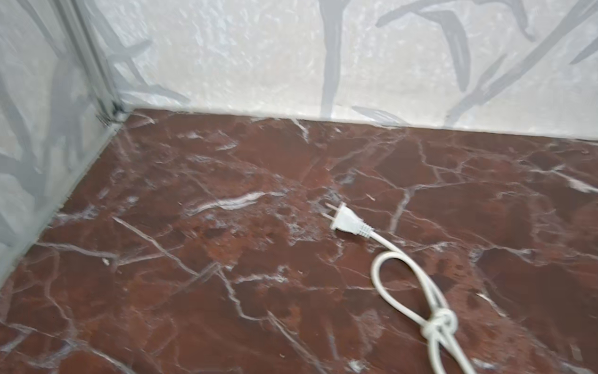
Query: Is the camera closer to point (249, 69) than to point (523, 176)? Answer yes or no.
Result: No.
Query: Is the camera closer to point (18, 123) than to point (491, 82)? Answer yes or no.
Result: Yes.
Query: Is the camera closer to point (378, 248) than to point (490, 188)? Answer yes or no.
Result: Yes.
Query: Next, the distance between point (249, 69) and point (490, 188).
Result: About 39.2 cm, straight-line.
